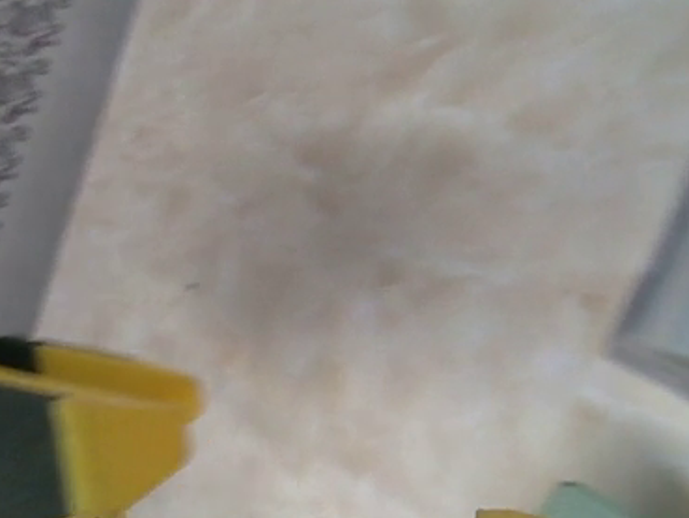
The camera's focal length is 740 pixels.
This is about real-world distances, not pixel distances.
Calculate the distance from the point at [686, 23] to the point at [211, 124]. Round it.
Around 29cm
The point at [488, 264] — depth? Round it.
Around 28cm
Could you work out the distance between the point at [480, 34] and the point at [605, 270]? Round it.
Around 12cm
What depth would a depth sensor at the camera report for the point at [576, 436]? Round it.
Around 24cm
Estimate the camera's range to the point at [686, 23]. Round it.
Around 25cm
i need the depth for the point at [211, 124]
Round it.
Around 46cm
